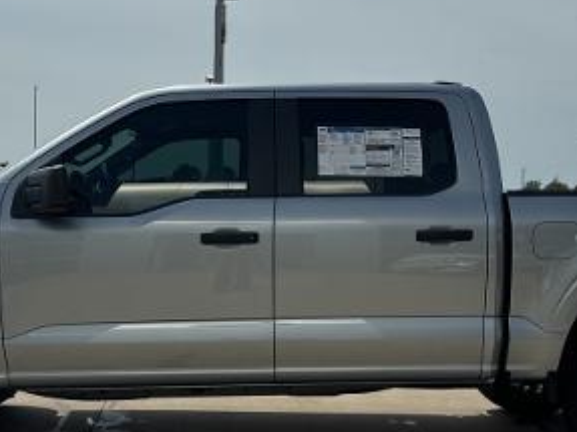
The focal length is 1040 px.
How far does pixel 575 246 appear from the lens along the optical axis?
5612mm

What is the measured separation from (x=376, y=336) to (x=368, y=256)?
0.43 m

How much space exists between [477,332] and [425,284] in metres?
0.39

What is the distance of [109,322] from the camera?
17.9ft

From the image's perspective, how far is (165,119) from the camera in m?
5.68

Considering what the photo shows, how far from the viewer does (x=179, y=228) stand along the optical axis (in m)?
5.47

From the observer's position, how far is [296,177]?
5618 mm

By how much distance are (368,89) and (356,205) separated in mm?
692

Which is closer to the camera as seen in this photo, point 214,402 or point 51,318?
point 51,318

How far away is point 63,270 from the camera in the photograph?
5.42 m

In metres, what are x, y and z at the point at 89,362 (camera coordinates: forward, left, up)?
(5.45, 1.05, -0.77)

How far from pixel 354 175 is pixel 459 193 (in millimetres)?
570

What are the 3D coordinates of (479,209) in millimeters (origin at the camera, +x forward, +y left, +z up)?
(5583, -1022, 31)

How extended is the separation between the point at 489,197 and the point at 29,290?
8.18 ft

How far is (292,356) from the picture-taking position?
18.0ft

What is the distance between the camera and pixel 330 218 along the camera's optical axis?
18.1 ft

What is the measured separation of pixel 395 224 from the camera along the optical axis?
551cm

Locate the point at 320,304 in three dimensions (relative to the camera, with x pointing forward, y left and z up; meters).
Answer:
(5.51, -0.17, -0.47)

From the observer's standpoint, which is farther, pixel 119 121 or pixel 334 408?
pixel 334 408

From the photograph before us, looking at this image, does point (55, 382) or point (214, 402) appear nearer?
point (55, 382)

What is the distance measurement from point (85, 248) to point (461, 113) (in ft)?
7.12
